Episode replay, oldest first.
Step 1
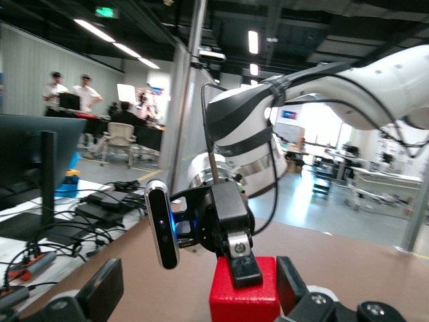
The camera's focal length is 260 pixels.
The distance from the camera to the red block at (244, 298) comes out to 0.203 meters.
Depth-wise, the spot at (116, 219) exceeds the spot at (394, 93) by 0.578 meters.
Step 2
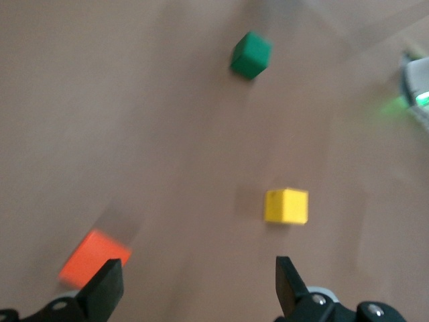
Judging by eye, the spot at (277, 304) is 0.420 meters from the camera.
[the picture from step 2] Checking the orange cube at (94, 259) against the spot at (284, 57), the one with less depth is the orange cube at (94, 259).
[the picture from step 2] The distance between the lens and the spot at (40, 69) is 0.322 meters.
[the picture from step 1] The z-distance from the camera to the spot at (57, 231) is 0.852 meters.
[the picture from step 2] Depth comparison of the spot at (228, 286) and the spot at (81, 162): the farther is the spot at (228, 286).
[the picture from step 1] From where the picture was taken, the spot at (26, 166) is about 0.839 meters away.
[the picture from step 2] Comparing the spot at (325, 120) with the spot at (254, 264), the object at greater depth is the spot at (325, 120).
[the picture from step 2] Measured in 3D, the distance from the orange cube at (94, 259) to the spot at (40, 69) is 0.242 meters.
